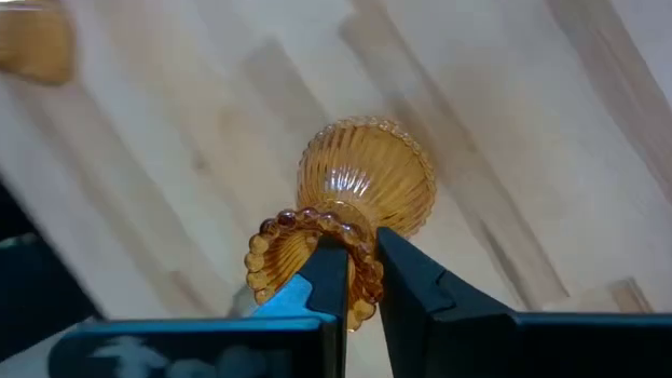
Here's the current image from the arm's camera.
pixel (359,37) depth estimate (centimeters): 17.7
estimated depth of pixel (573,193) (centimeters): 16.8
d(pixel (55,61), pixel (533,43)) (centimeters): 28.9
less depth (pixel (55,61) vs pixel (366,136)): pixel (366,136)
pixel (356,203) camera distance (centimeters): 12.7
